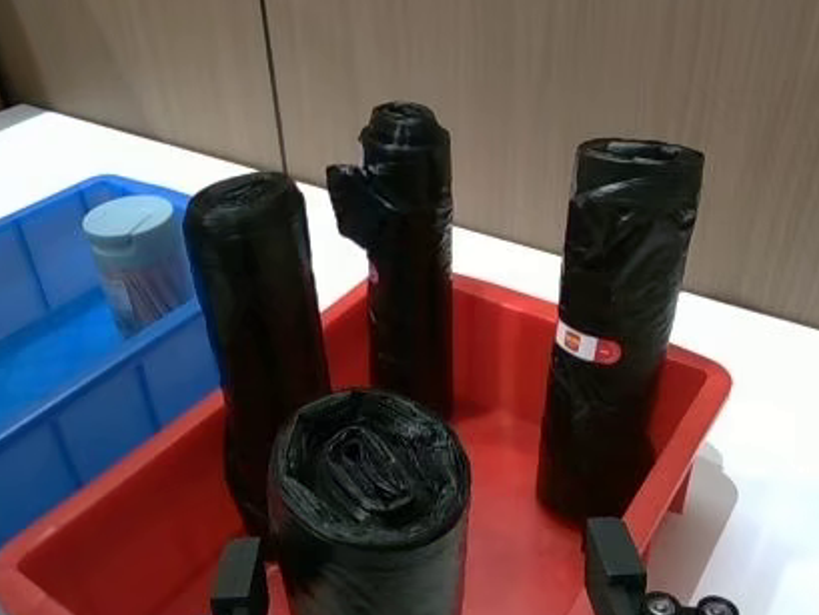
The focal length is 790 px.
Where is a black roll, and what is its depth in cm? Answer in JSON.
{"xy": [365, 553], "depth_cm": 14.7}
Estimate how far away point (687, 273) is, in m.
0.501
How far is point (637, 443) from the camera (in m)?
0.323
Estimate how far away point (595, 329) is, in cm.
30.0
